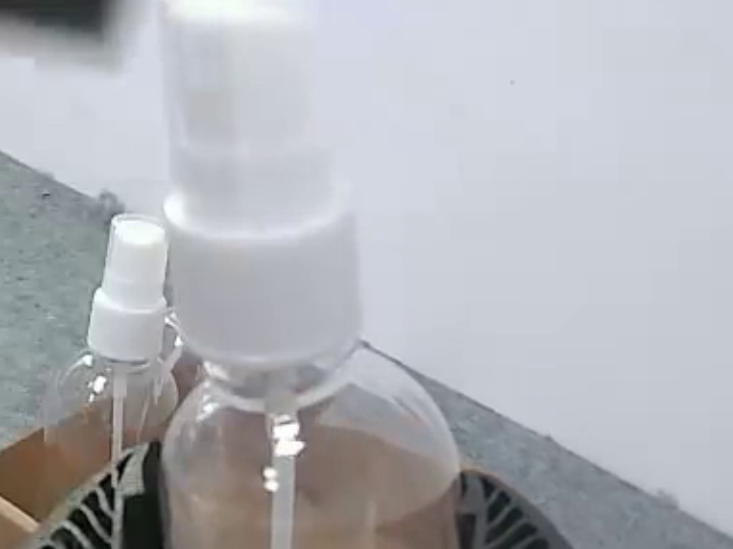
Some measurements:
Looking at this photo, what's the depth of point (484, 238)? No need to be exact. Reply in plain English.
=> Close to 50 cm.
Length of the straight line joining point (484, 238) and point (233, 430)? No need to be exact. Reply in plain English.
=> It comes to 39 cm.
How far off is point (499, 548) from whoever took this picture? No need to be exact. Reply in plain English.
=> I'd estimate 11 cm.
